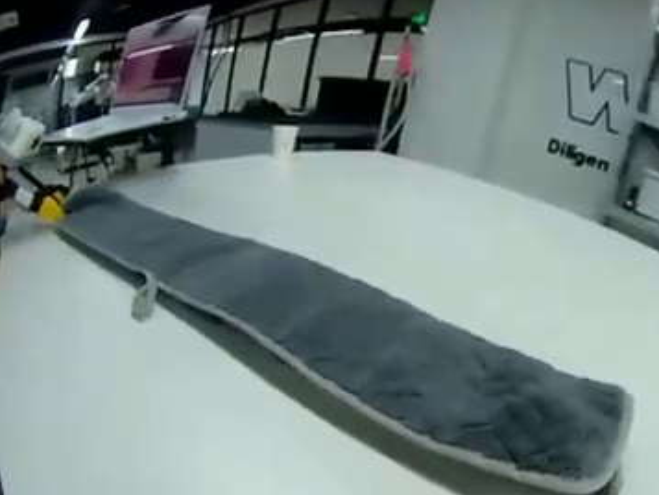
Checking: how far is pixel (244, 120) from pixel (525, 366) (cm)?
276.7 centimetres.

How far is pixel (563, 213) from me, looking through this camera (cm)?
88.8 centimetres.

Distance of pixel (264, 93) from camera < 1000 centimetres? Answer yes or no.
Yes.

